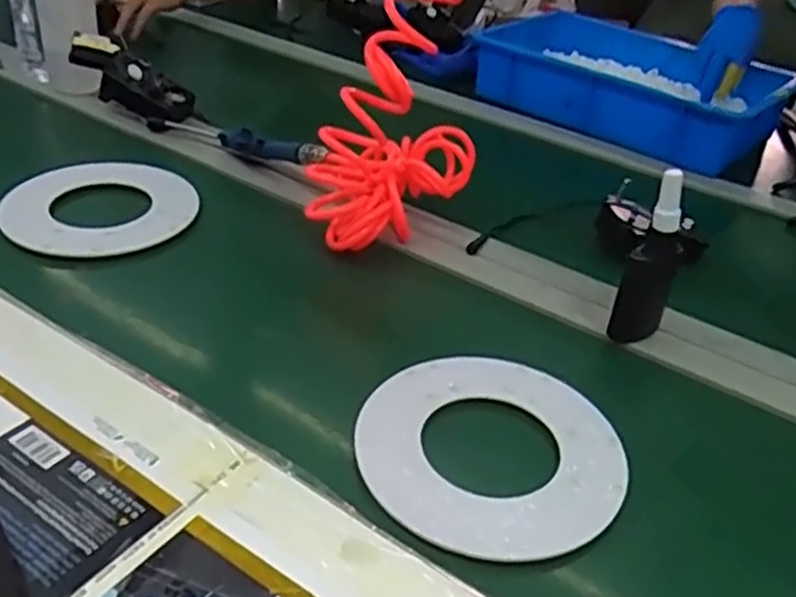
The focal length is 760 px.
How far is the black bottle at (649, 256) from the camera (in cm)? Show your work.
Edge pixels: (680, 170), (621, 344)
Real span ≈ 15.7 cm
Span in the image = sqrt((680 - 621)^2 + (344 - 170)^2) = 184 px
Distance from the camera = focal length * real span / span in the image = 760 * 15.7 / 184 = 64.8 cm
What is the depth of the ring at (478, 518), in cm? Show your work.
Edge pixels: (356, 459), (627, 459)
Real span ≈ 20.0 cm
Span in the image = 627 - 356 = 271 px
Distance from the camera = focal length * real span / span in the image = 760 * 20.0 / 271 = 56.1 cm
